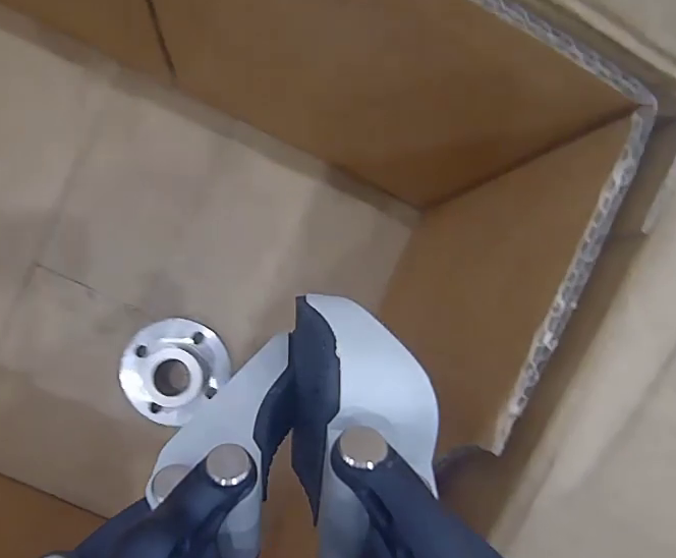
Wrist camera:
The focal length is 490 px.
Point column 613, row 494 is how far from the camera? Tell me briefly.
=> About 107 mm from the camera.
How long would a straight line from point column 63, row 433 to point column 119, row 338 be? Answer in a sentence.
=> They're about 57 mm apart.
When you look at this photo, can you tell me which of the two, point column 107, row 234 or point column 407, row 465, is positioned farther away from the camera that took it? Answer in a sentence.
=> The more distant is point column 107, row 234.
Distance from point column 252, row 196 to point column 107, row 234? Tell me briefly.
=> Somewhere around 75 mm.
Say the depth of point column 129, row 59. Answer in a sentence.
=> That's 232 mm.
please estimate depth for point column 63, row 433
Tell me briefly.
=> 233 mm.
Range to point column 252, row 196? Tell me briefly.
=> Somewhere near 253 mm.
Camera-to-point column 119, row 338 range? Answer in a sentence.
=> The depth is 240 mm.
